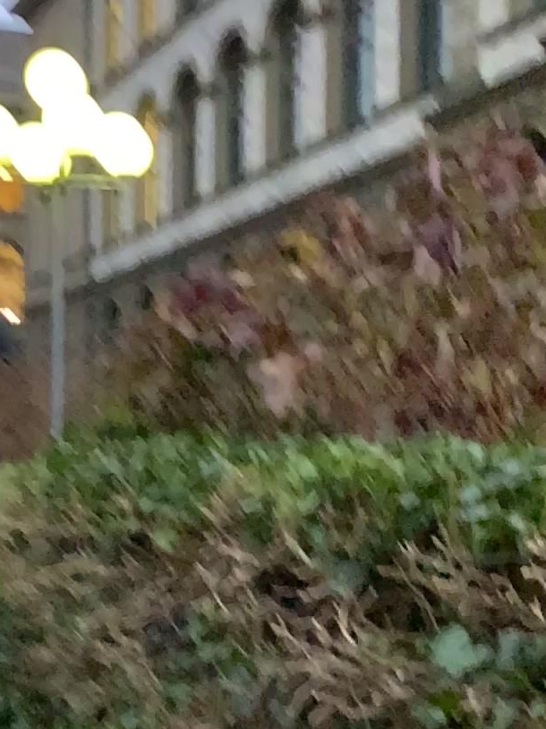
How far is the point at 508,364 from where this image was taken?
4018mm

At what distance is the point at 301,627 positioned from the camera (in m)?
3.24

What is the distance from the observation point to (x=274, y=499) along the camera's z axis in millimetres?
3497

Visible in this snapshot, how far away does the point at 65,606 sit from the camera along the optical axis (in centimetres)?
471

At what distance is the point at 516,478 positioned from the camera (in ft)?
9.07

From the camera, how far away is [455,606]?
2.74m

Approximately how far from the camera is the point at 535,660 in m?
2.52
